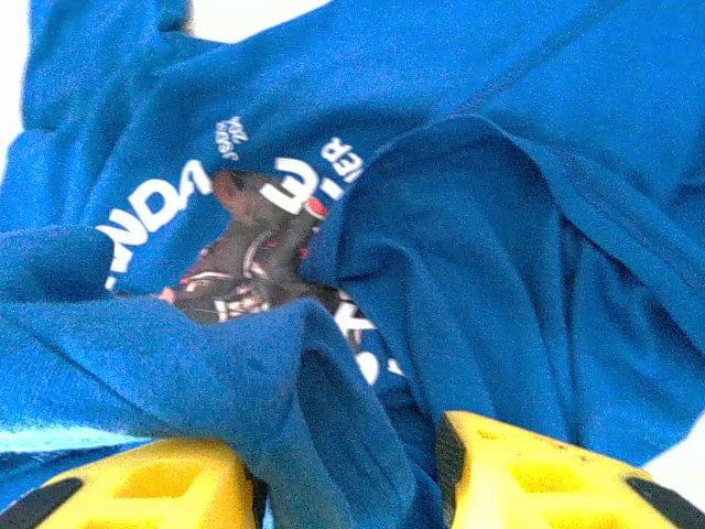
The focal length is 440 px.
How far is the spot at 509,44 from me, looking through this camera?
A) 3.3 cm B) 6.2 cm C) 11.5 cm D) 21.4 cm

D

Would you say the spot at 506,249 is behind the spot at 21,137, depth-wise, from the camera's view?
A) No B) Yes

A

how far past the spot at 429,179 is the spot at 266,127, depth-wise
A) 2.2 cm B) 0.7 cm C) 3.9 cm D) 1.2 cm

C

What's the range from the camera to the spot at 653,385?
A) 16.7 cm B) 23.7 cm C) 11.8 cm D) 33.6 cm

A

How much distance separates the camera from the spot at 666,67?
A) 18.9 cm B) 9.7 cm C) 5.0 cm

A

